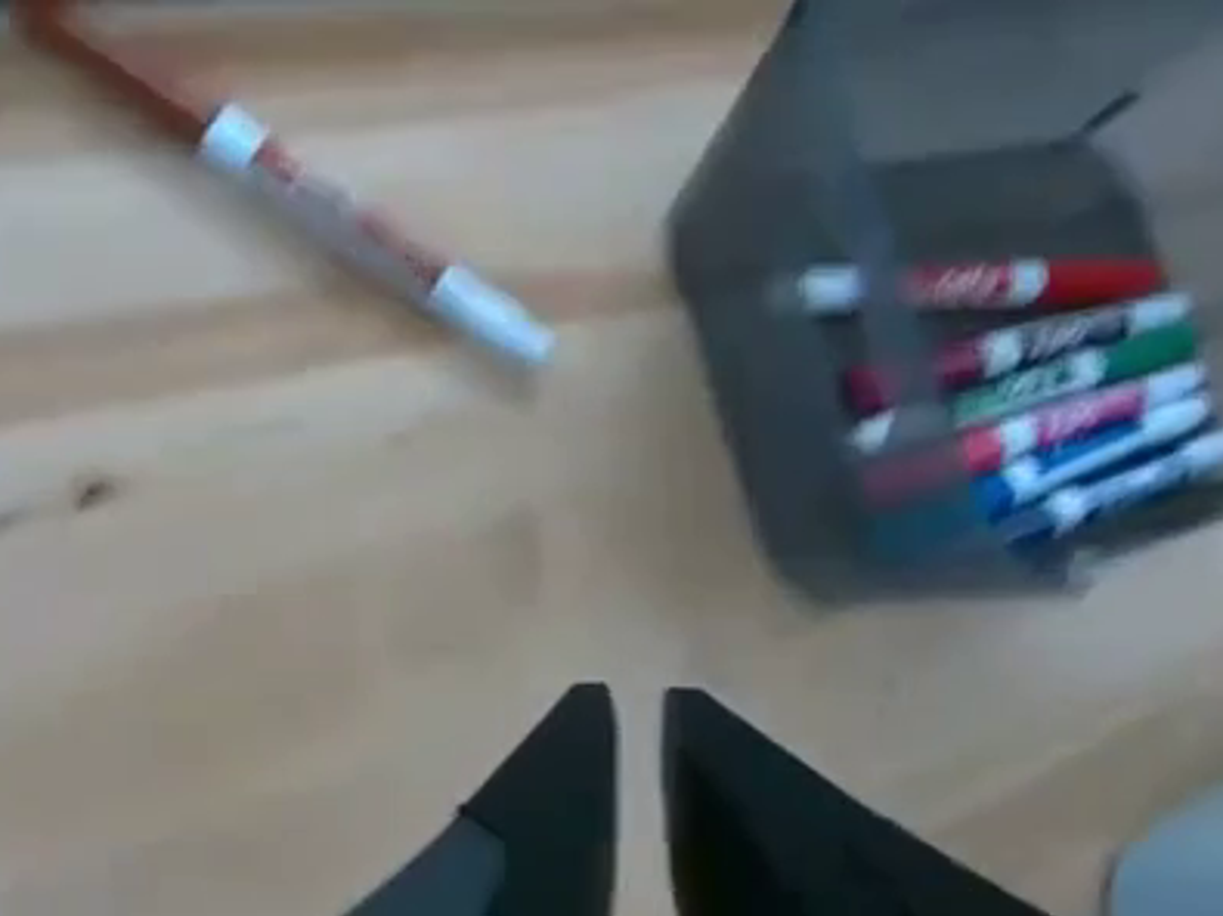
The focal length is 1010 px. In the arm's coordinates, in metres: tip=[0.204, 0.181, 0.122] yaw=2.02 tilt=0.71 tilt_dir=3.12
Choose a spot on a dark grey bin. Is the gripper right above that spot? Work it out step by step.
Dark grey bin: at (803, 280)
Going straight down, the gripper lands at: (418, 794)
Error right in the image ≈ 0.069 m
Error up in the image ≈ 0.108 m
Image right, in the arm's axes = (cos(yaw), sin(yaw)) = (cos(2.02), sin(2.02)) = (-0.434, 0.901)
Image up, in the arm's axes = (-sin(yaw), cos(yaw)) = (-0.901, -0.434)
Move = error right * image right + error up * image up = 0.069 * (-0.434, 0.901) + 0.108 * (-0.901, -0.434) = (-0.127, 0.015) m
Goal = tip + move = (0.204, 0.181) + (-0.127, 0.015) = (0.077, 0.196) m
Distance to move = sqrt((-0.127)^2 + 0.015^2) = 0.128 m
Lined up (within 0.02 m)? 0.128 >= 0.02, so no
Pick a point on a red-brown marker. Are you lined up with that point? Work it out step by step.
Red-brown marker: at (323, 202)
Going straight down, the gripper lands at: (418, 794)
Error right in the image ≈ -0.029 m
Error up in the image ≈ 0.131 m
Image right, in the arm's axes = (cos(yaw), sin(yaw)) = (cos(2.02), sin(2.02)) = (-0.434, 0.901)
Image up, in the arm's axes = (-sin(yaw), cos(yaw)) = (-0.901, -0.434)
Move = error right * image right + error up * image up = -0.029 * (-0.434, 0.901) + 0.131 * (-0.901, -0.434) = (-0.105, -0.083) m
Goal = tip + move = (0.204, 0.181) + (-0.105, -0.083) = (0.099, 0.098) m
Distance to move = sqrt((-0.105)^2 + (-0.083)^2) = 0.134 m
Lined up (within 0.02 m)? 0.134 >= 0.02, so no
